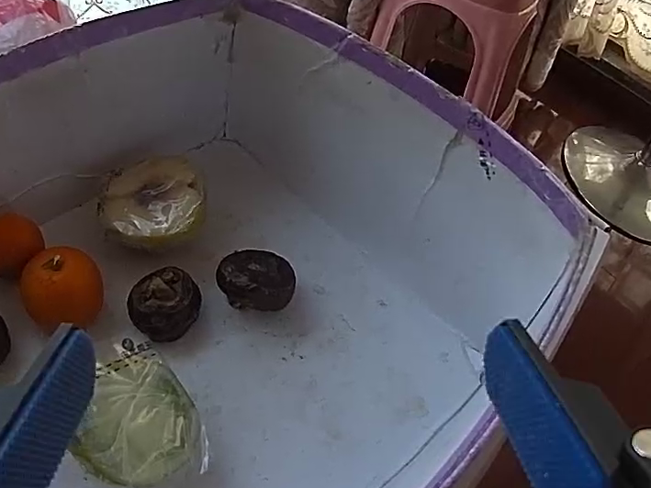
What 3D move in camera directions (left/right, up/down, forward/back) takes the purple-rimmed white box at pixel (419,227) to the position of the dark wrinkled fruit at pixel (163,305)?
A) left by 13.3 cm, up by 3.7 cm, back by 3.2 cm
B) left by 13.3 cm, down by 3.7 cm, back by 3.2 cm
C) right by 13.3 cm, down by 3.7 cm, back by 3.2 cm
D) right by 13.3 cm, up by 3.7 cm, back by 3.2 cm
B) left by 13.3 cm, down by 3.7 cm, back by 3.2 cm
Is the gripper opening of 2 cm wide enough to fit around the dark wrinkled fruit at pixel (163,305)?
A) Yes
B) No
B) No
